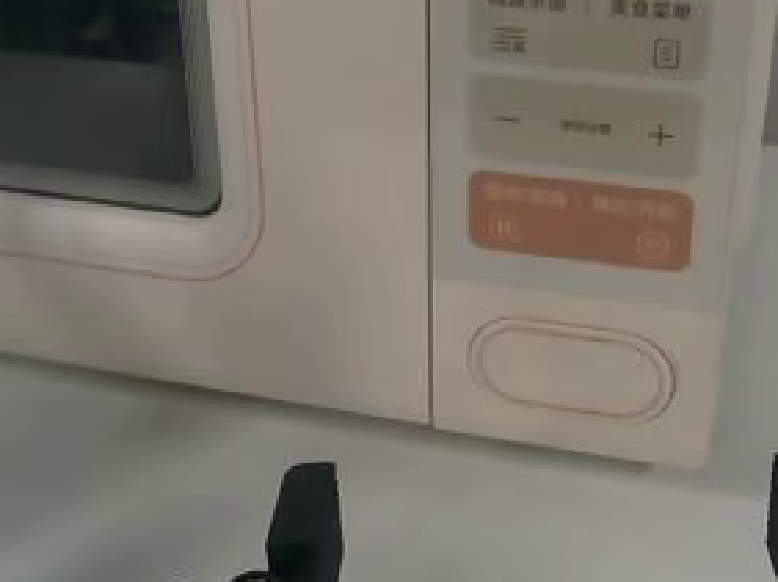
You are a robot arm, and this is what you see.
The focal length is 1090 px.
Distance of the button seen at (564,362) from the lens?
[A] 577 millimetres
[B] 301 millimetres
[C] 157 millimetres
B
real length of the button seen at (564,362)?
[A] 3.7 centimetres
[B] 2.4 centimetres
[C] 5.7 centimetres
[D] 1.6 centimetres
C
